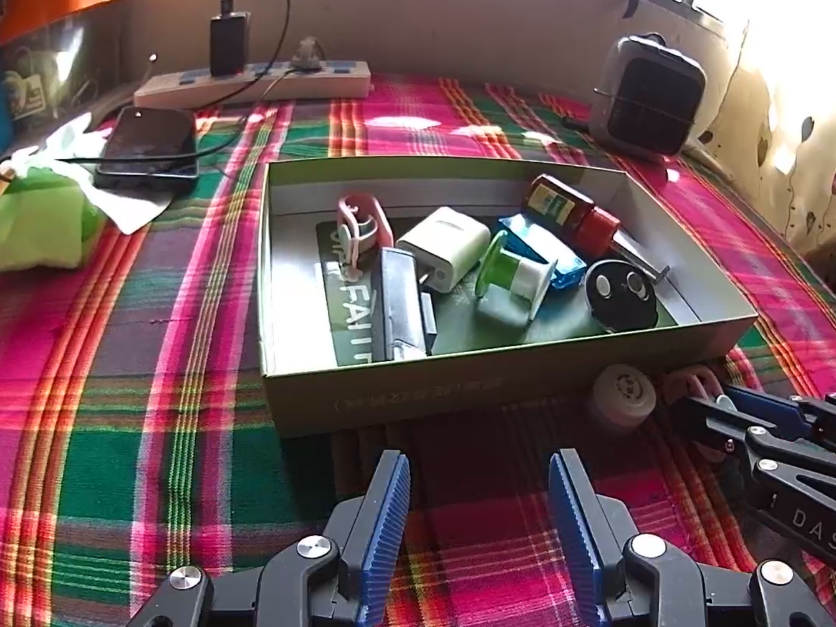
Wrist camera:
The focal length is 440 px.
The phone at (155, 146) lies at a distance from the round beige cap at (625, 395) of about 33 centimeters.
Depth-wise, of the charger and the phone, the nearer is the phone.
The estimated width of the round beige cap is 3 centimeters.
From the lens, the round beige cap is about 17 centimeters away.
